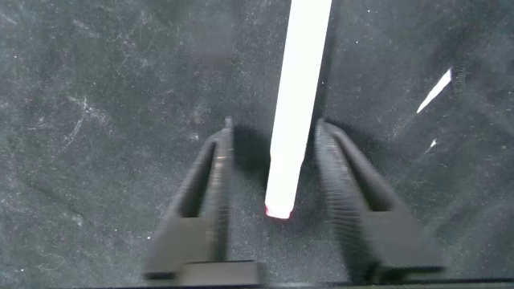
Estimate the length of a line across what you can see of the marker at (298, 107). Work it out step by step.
Real span ≈ 1.7 cm
Edge pixels: (277, 104), (312, 110)
Apparent span = √((312 - 277)² + (110 - 104)²) = 36 px
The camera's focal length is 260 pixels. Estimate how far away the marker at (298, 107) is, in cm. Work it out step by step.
Distance = focal length · real span / apparent span = 260 · 1.7 / 36 = 12.3 cm
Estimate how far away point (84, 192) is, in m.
0.141
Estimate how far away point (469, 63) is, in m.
0.114
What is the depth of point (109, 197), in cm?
14.1
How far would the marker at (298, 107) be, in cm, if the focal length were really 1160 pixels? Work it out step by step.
Distance = focal length · real span / apparent span = 1160 · 1.7 / 36 = 54.8 cm
